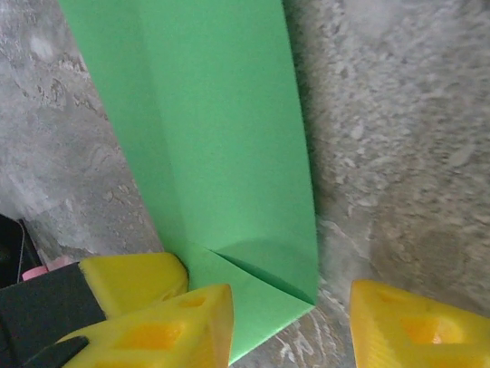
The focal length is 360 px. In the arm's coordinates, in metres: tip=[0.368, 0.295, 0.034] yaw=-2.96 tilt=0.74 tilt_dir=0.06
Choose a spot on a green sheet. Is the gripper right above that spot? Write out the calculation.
Green sheet: pixel (179, 29)
Spot straight below the gripper: (324, 273)
Gap right in the image ≈ -0.050 m
Gap up in the image ≈ 0.067 m
Image right, in the arm's axes = (cos(yaw), sin(yaw)) = (cos(-2.96), sin(-2.96)) = (-0.984, -0.181)
Image up, in the arm's axes = (-sin(yaw), cos(yaw)) = (0.181, -0.984)
Move = gap right · image right + gap up · image up = -0.050 · (-0.984, -0.181) + 0.067 · (0.181, -0.984) = (0.061, -0.057) m
Target = tip + move = (0.368, 0.295) + (0.061, -0.057) = (0.429, 0.238) m
Length of the move = √(0.061² + (-0.057)²) = 0.083 m
Lined up (within 0.02 m)? 0.083 ≥ 0.02, so no
